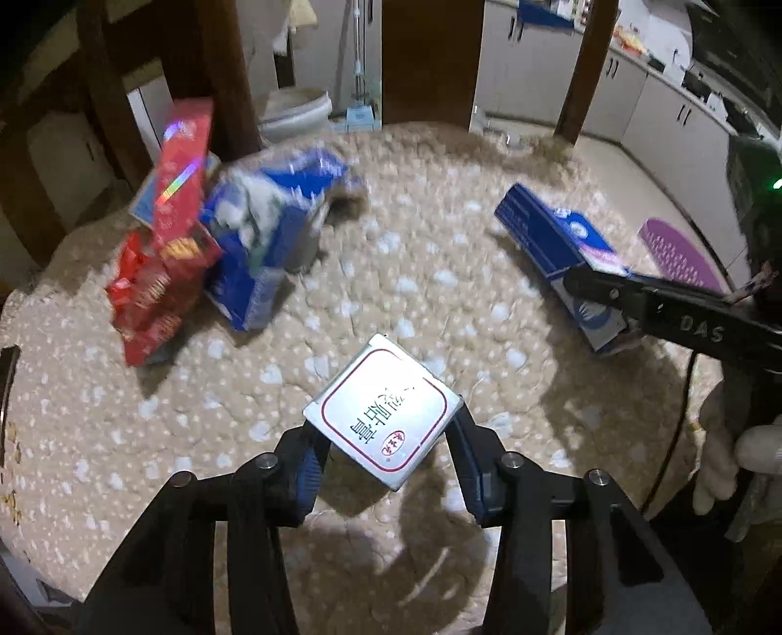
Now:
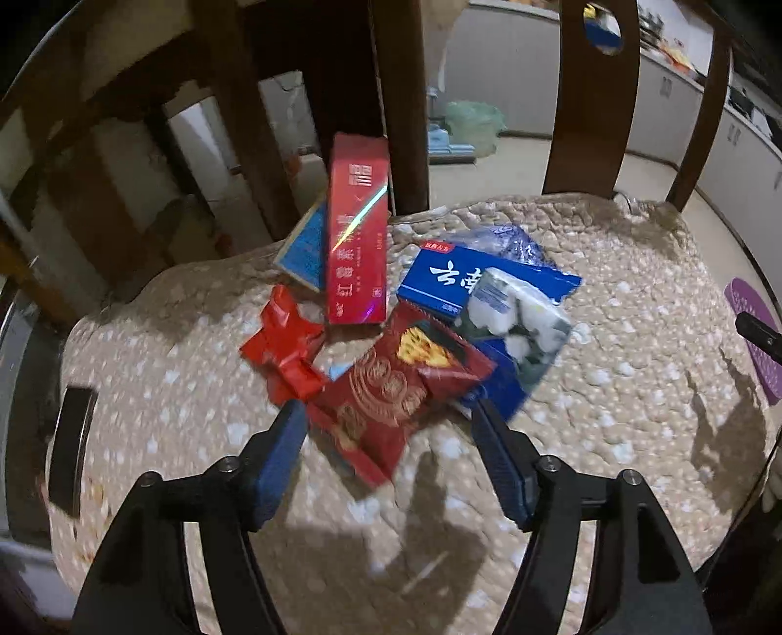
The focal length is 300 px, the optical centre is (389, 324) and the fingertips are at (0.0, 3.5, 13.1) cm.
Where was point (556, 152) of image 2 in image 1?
[391, 85]
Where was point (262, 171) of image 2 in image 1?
[126, 146]
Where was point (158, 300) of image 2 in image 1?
[63, 262]
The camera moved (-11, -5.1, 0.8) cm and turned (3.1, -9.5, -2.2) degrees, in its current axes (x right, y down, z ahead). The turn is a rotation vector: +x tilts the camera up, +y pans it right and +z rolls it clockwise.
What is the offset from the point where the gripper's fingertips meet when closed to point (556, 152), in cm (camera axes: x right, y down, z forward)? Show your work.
Same point in image 1: (391, 85)
Lens distortion: too large to triangulate
Estimated depth ≈ 20.8 cm
Right of the camera ≈ 15.2 cm
Down from the camera ≈ -15.6 cm
From the fingertips = (right, down, depth) - fingertips = (15.2, -15.6, 20.8) - (0.0, 3.5, 13.1) = (15.2, -19.1, 7.7) cm
Between the fingers? no
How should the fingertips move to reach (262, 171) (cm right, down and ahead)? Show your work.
Same point in image 1: (126, 146)
Lens distortion: too large to triangulate
Estimated depth ≈ 17.6 cm
Right of the camera ≈ -8.8 cm
Down from the camera ≈ -10.6 cm
From the fingertips = (right, down, depth) - fingertips = (-8.8, -10.6, 17.6) - (0.0, 3.5, 13.1) = (-8.8, -14.1, 4.5) cm
Between the fingers? no
